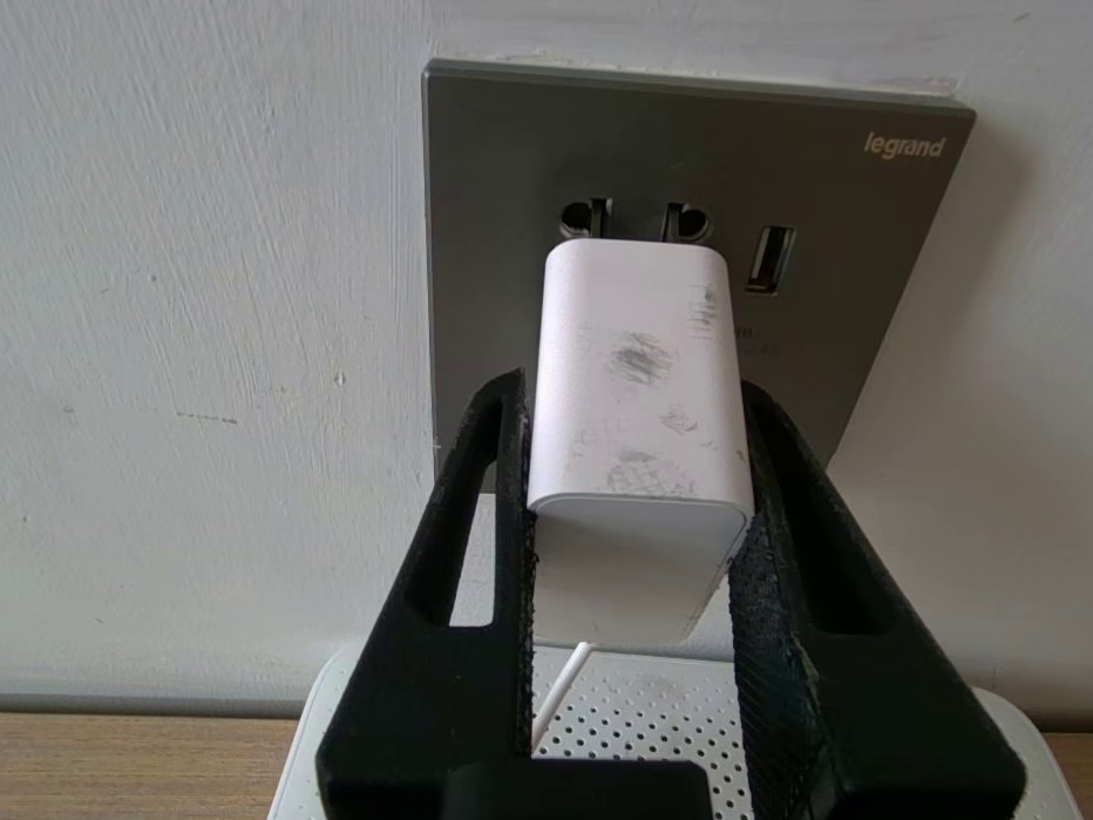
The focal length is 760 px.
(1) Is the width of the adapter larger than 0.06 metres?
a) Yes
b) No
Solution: b) No
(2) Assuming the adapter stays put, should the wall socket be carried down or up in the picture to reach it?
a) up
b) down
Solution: b) down
